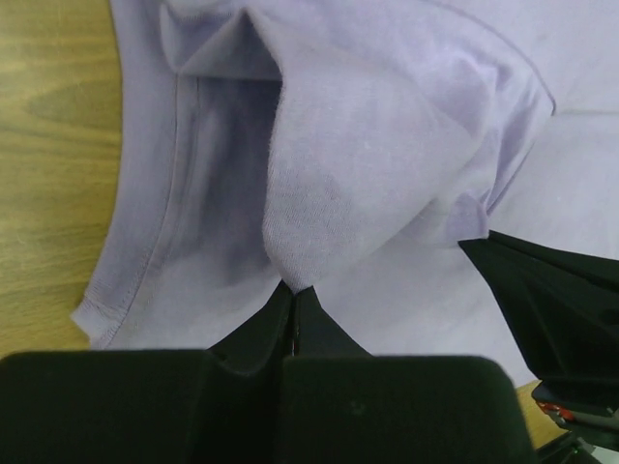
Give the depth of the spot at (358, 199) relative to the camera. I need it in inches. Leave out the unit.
5.5
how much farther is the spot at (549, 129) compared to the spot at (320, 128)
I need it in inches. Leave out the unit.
4.1
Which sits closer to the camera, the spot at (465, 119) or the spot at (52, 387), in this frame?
spot at (52, 387)
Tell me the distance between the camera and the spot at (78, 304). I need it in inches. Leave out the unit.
5.9
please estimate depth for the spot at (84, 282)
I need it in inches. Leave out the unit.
5.8
